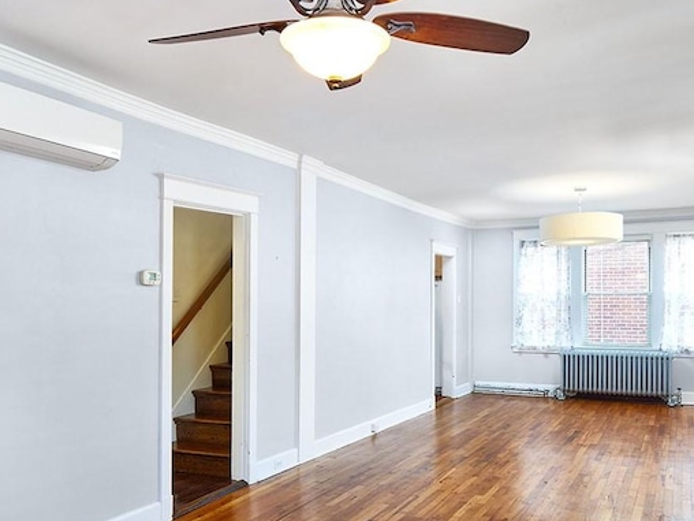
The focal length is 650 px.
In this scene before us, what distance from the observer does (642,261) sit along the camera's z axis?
865 cm

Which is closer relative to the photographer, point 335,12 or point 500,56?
point 335,12

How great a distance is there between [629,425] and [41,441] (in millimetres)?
5930

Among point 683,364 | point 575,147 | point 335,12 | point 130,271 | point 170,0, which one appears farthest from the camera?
point 683,364

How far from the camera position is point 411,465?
5.43 meters

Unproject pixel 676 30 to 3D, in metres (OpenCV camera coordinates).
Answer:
(1.43, -0.99, 2.75)

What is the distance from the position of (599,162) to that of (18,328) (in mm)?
4501

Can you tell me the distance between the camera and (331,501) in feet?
14.8

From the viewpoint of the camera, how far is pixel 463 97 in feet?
12.4

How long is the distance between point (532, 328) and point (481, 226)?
5.53 feet

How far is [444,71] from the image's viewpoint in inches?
131

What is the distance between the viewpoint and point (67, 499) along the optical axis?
3510 millimetres

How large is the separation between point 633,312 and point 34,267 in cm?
763

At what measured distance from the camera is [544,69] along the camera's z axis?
3.26 metres

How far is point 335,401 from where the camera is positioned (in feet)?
19.7

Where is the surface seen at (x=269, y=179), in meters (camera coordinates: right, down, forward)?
(-0.60, -0.63, 5.16)

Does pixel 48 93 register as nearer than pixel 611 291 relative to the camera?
Yes

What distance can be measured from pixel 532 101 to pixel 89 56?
2427 millimetres

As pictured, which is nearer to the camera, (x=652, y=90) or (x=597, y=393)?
(x=652, y=90)

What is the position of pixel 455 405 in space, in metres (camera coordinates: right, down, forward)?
(1.41, 1.88, 8.43)

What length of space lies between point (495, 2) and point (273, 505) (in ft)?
11.3

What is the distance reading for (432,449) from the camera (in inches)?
237

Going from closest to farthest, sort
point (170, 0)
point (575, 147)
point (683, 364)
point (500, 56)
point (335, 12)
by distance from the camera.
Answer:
point (335, 12), point (170, 0), point (500, 56), point (575, 147), point (683, 364)
